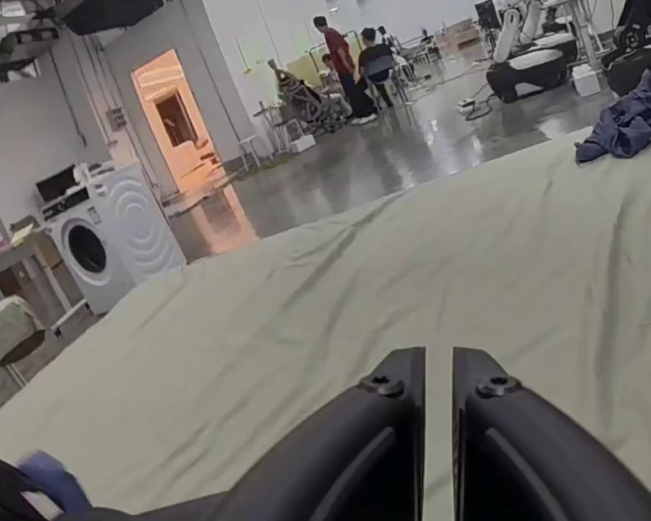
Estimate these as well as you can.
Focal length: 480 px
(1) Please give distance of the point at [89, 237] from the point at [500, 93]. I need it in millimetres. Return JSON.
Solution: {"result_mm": 3557}
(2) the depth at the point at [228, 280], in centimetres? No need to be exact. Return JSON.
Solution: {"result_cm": 116}
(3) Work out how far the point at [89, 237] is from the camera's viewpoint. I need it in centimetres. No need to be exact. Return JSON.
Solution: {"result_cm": 307}
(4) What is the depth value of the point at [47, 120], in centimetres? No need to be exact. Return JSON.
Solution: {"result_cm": 732}
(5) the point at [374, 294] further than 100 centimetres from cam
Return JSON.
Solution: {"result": false}
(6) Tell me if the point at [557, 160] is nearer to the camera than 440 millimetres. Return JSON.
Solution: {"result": false}
